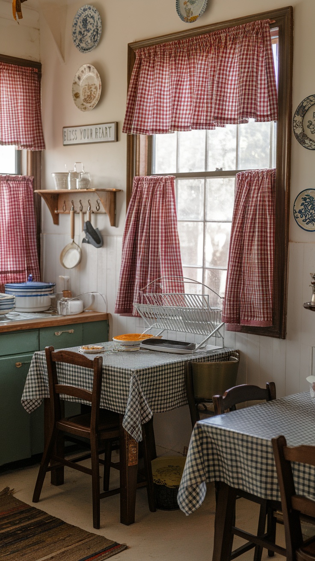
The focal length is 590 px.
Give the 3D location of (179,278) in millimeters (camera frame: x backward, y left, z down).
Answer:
(-3746, -139, -15)

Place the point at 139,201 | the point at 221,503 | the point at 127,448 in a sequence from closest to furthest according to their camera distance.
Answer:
the point at 221,503 < the point at 127,448 < the point at 139,201

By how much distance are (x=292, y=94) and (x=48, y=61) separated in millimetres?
2116

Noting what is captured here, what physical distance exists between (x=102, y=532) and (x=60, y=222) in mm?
2321

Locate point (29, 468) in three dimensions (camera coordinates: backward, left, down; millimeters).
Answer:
(-3738, 809, 1189)

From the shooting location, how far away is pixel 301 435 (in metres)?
2.10

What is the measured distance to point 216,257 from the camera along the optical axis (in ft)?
12.1

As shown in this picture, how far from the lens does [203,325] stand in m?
3.45

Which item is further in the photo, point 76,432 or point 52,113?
point 52,113

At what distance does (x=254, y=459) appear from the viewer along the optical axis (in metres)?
2.02

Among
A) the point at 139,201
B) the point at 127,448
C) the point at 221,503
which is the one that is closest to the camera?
the point at 221,503

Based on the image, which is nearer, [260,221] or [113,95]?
[260,221]

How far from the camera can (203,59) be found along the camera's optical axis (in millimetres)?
3506

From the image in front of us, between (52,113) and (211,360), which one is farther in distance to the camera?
(52,113)

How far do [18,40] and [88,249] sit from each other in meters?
1.62

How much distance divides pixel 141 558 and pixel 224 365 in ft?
3.44

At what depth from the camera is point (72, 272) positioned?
4.40 metres

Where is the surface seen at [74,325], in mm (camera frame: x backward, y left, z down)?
(-3982, 557, 301)

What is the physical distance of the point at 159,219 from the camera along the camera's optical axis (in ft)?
12.4

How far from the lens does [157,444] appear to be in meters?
3.95

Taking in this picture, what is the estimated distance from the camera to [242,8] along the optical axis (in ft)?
11.0

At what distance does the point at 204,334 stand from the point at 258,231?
67cm

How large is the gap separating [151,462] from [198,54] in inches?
95.8
